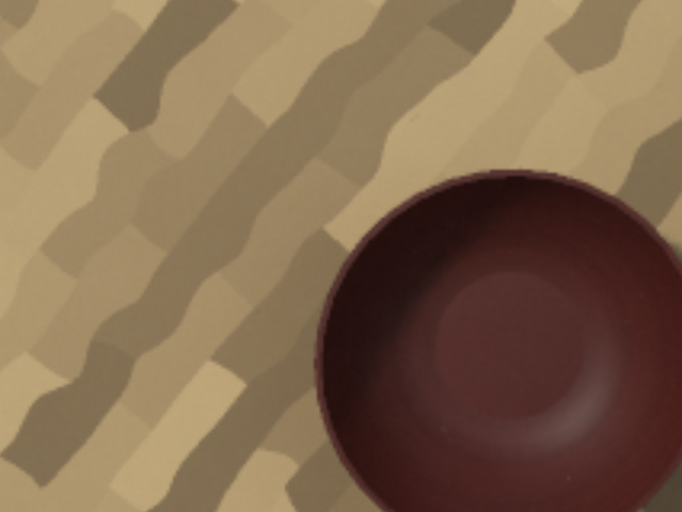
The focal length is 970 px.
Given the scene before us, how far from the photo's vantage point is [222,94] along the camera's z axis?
1.523 ft

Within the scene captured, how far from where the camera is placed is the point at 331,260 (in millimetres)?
464

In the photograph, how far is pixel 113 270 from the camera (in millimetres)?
479

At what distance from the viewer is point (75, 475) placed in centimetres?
49.1

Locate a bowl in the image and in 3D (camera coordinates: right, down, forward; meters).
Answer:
[510, 363], at (0.081, 0.051, 0.452)

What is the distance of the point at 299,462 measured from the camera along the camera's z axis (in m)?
0.47
